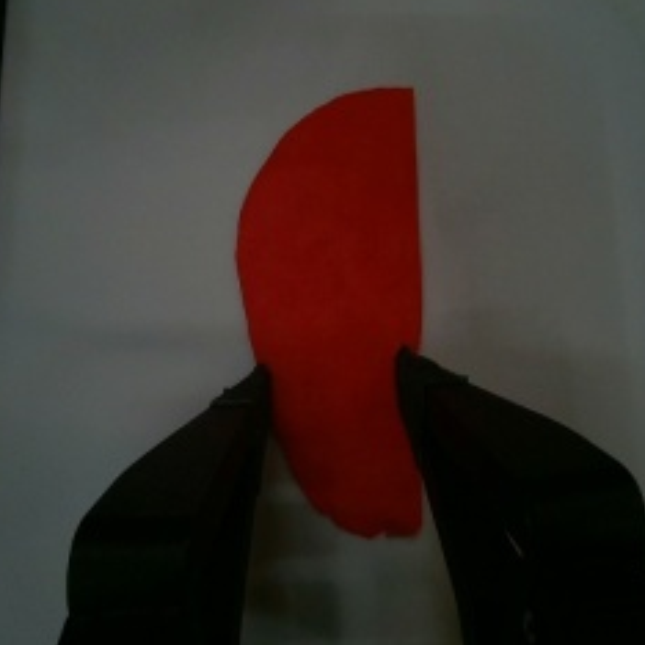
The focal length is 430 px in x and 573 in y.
which is deeper the spot at (348, 497) or the spot at (150, 610)
Answer: the spot at (348, 497)
The white board at (136, 243) is how far from the camera?
Answer: 14.6 centimeters
Please estimate how far the spot at (376, 365) lies from the white board at (136, 243).
Answer: 8.6 centimeters
How far away does the spot at (117, 208) sit from the point where this was shot?
Answer: 14.7 centimeters
depth from camera for the spot at (376, 365)
Answer: 13.4 centimeters
What's the range from the camera to the spot at (139, 417)?
Answer: 14.2 centimeters
What distance separates the spot at (9, 326) from the camera?
Answer: 14.4 centimeters
Please tell me the depth of the spot at (569, 321) as seen from the camera.
Answer: 14.3 centimeters
